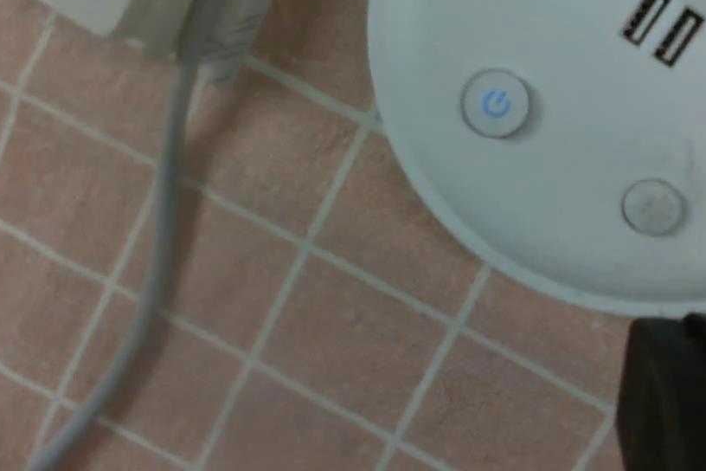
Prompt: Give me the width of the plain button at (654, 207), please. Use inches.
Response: Something like 0.5 inches.

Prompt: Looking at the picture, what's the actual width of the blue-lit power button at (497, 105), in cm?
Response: My estimate is 1.5 centimetres.

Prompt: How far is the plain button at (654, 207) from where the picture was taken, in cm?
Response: Its depth is about 17.8 centimetres.

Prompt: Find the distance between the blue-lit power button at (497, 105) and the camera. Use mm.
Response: Depth: 179 millimetres.

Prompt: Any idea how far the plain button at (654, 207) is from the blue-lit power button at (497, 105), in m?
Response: My estimate is 0.042 metres.

